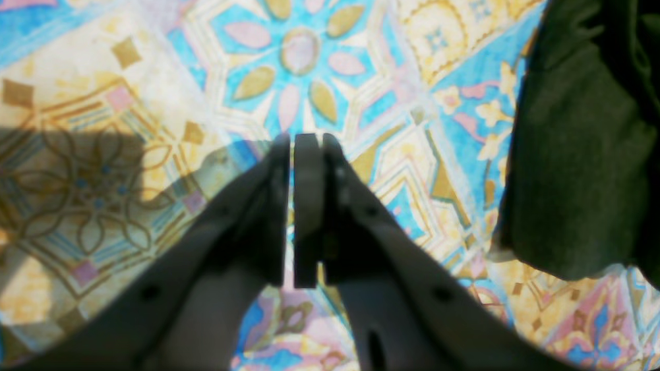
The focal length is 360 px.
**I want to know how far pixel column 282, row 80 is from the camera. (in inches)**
The camera is 5.4 in from pixel column 282, row 80.

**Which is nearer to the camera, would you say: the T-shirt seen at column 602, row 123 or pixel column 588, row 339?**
That's the T-shirt seen at column 602, row 123.

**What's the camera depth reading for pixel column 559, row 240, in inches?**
The depth is 7.6 in.

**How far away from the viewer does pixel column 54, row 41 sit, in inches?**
The depth is 4.1 in.

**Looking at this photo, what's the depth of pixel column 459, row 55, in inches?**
It's roughly 6.6 in from the lens.

